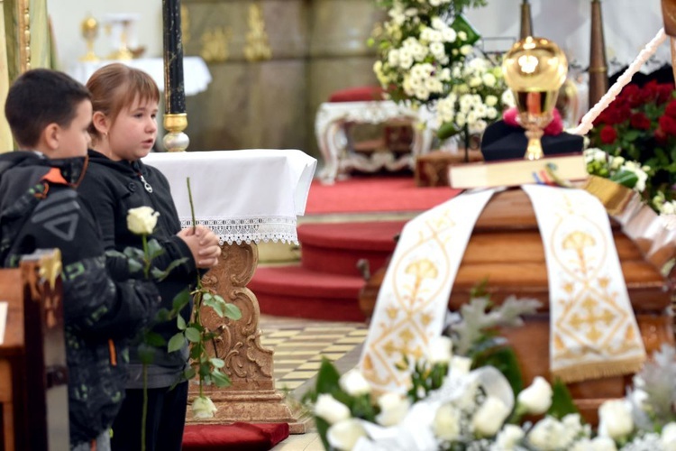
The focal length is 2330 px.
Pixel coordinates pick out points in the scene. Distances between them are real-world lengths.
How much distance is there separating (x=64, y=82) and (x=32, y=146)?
155 millimetres

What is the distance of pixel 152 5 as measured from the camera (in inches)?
985

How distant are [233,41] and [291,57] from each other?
73cm

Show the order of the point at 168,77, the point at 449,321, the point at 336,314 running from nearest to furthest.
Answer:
the point at 449,321 < the point at 168,77 < the point at 336,314

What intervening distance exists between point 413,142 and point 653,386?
1893 centimetres

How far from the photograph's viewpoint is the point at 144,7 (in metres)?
25.0

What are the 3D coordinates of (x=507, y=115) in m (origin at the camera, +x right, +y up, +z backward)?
(0.37, 0.24, -5.09)

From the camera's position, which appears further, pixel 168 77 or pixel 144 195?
pixel 168 77

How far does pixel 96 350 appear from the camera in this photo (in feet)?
16.3

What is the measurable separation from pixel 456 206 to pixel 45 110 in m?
0.89

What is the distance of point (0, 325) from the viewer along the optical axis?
442cm

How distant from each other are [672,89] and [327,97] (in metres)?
12.2

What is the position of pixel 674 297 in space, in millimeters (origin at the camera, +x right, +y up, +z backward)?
(947, -202, -6568)

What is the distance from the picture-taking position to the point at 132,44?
22.9m

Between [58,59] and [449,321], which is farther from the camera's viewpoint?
[58,59]

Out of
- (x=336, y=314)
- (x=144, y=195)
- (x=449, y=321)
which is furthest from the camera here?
(x=336, y=314)

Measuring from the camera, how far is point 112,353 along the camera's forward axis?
502 cm

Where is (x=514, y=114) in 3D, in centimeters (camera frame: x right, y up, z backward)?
(39, 24, -510)

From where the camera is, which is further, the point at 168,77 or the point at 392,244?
the point at 392,244

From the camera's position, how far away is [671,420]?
400 cm

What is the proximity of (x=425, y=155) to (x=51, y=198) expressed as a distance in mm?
15841

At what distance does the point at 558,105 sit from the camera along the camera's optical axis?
17.2 metres

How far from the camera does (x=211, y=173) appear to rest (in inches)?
320
